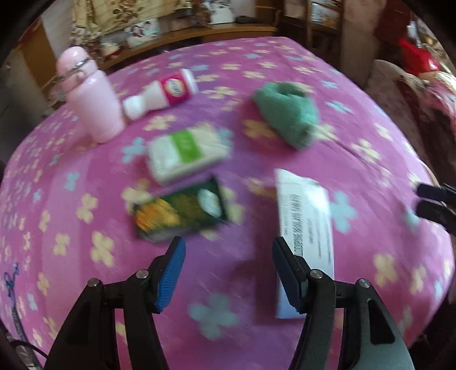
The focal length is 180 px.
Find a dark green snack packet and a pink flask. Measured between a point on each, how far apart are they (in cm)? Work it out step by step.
Dark green snack packet: at (183, 212), depth ≈ 14.6 cm
Pink flask: at (91, 99), depth ≈ 15.2 cm
Gap in the image plane ≈ 20.0 cm
Depth gap = 15.2 − 14.6 = 0.6 cm
Total distance = √(gap in the image plane² + depth gap²) = √(20.0² + 0.6²) = 20.0 cm
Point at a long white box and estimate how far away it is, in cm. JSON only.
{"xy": [306, 228], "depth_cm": 12.5}
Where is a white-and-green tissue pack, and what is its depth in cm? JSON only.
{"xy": [186, 150], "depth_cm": 17.0}
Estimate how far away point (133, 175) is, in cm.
18.3
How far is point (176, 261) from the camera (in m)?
0.097
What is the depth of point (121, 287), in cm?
6.7
